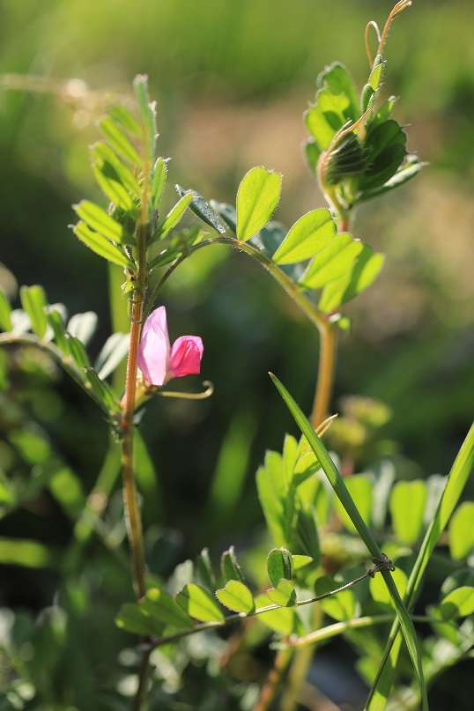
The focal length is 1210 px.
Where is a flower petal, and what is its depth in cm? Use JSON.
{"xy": [154, 348], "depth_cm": 23.2}
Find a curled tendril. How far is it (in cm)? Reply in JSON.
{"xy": [189, 395], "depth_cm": 25.4}
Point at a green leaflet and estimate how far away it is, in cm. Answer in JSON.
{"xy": [145, 109], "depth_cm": 20.5}
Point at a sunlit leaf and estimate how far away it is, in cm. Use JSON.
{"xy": [358, 524], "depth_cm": 22.4}
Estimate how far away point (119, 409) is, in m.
0.25
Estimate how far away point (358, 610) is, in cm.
26.1
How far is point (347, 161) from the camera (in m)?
0.24
